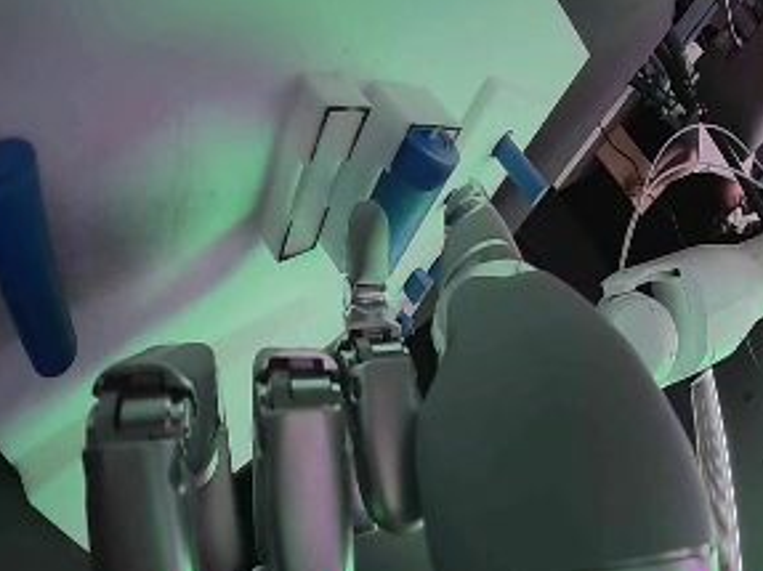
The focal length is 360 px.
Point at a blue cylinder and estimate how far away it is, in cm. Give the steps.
Location: (424, 160)
Edge pixels: (381, 175), (431, 206)
Apparent size = sqrt((431 - 381)^2 + (206 - 175)^2) = 59 px
True size: about 2.1 cm
Depth = focal length * true size / apparent size = 360 * 2.1 / 59 = 12.8 cm
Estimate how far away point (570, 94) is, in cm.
32.6
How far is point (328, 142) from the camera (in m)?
0.102
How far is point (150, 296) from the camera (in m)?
0.096
